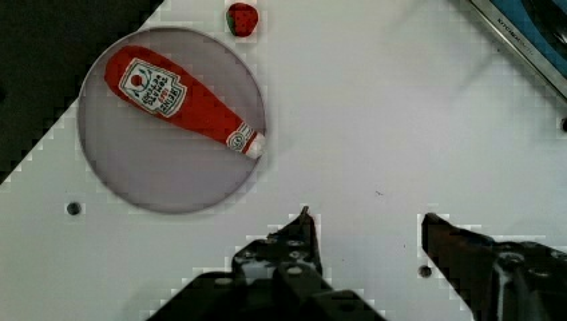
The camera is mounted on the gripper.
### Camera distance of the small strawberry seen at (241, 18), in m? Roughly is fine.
0.58 m.

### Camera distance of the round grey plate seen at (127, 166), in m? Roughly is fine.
0.55 m.

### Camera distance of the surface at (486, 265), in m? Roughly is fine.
0.12 m.

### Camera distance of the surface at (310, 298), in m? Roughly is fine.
0.09 m.

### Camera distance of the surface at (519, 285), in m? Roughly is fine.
0.11 m.

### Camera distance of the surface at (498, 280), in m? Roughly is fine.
0.12 m.

